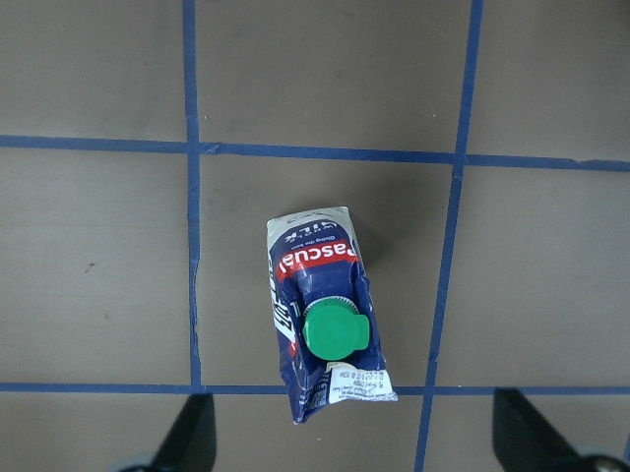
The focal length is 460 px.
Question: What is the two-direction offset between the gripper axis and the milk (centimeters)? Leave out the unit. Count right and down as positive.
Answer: -1.0, -0.7

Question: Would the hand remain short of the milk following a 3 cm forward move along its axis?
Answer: yes

